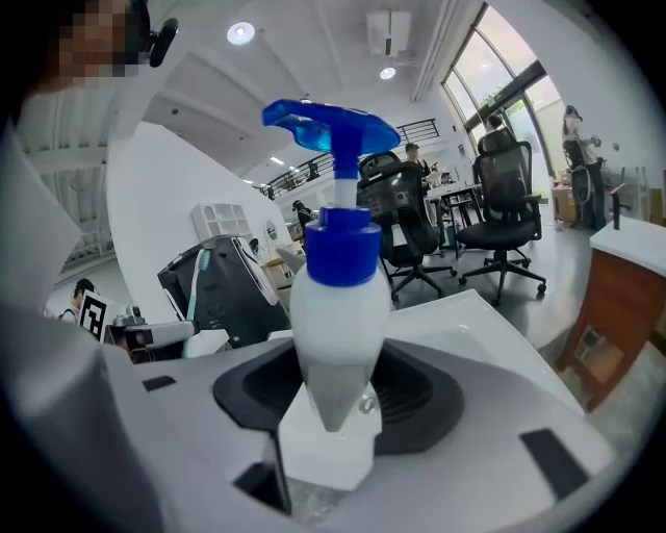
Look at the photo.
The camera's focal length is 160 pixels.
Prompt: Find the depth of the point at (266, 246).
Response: 10.8 feet

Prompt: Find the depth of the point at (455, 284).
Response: 3.8 feet

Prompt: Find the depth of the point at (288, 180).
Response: 19.7 feet

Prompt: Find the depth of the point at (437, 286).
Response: 3.6 feet

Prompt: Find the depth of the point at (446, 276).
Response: 4.3 feet

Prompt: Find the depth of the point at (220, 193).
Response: 8.3 feet

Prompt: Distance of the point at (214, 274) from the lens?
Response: 3.3 feet

